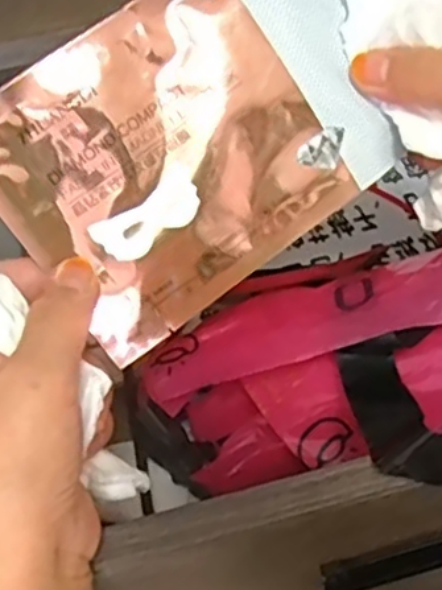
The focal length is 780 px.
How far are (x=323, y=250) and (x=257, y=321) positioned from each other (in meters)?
0.146

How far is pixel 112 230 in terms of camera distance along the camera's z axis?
29.5 centimetres

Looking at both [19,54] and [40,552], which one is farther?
[19,54]

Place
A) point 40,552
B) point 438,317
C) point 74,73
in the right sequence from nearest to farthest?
point 40,552, point 74,73, point 438,317

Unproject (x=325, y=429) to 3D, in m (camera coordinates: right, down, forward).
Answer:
(0.048, 0.061, 0.354)

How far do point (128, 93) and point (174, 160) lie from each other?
0.029m

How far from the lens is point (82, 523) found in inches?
10.28

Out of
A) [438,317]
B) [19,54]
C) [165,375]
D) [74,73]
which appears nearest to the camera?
[74,73]

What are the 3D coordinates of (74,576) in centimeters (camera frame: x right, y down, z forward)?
(-4.7, 9.0, 25.4)

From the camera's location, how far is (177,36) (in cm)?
29.2

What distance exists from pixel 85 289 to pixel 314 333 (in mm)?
111

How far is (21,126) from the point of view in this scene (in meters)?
0.284

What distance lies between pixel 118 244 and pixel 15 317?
0.149ft

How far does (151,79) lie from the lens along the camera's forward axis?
0.293m

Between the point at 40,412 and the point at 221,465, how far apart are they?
0.142 meters

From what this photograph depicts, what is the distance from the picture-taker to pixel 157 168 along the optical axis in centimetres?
29.7

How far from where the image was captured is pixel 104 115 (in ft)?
0.954

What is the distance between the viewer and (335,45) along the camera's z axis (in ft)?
1.003

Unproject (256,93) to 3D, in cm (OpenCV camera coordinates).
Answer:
(1.4, -7.7, 29.9)

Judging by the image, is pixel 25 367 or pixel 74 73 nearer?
pixel 25 367

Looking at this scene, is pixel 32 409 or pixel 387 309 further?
pixel 387 309

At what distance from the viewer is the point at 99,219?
0.294 meters

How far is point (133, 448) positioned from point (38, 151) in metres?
0.192
